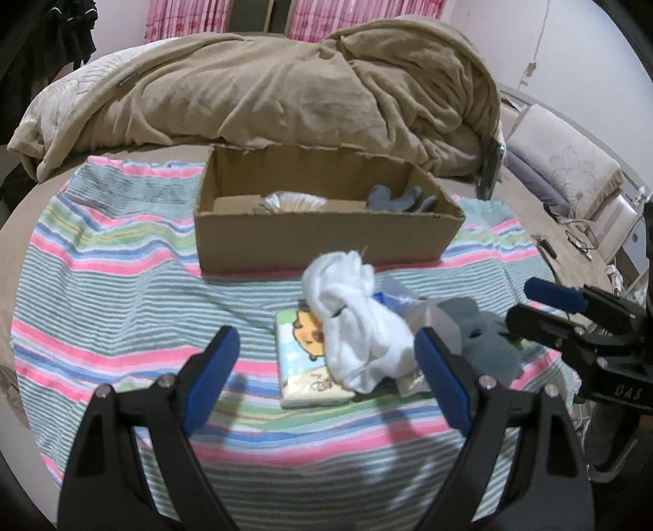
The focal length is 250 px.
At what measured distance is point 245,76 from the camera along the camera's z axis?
359mm

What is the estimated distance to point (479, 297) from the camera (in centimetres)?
24.6

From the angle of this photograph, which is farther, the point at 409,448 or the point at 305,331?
the point at 305,331

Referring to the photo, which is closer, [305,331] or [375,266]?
[305,331]

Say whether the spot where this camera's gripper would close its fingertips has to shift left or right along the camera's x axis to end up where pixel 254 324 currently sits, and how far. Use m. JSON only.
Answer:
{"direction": "left", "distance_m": 0.052}

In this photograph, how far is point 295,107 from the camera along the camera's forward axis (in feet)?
1.30

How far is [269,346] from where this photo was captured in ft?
0.56

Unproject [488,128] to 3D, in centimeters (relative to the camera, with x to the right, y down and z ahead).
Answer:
(45.1, -37.4, 50.3)

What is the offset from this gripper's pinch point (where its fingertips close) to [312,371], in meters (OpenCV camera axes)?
(-0.007, 0.030, 0.013)

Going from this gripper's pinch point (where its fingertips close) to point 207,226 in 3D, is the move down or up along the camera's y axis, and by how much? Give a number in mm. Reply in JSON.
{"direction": "up", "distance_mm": 61}

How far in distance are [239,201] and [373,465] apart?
268 mm

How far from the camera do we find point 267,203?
0.24 metres

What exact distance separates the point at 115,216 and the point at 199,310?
0.21 m

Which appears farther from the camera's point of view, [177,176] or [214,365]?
[177,176]

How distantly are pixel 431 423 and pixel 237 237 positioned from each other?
180 mm

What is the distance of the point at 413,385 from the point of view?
0.13 meters

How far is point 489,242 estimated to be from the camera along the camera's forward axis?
32.5cm

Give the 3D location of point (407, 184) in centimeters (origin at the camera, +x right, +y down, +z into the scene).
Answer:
(11.3, -10.9, 31.5)

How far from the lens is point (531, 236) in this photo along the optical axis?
0.51m

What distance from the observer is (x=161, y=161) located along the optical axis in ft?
1.15

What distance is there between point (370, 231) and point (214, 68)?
1.562 feet

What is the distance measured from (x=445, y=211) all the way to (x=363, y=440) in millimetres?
243

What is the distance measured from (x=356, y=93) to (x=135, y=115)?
17.16 inches

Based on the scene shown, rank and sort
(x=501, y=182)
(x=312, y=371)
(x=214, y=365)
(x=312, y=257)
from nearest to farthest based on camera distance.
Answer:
(x=214, y=365), (x=312, y=371), (x=312, y=257), (x=501, y=182)

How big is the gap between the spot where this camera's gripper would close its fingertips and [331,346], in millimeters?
20

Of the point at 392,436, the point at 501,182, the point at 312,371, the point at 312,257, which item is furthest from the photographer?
the point at 501,182

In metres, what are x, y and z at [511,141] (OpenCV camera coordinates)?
(1.123, -0.739, 1.053)
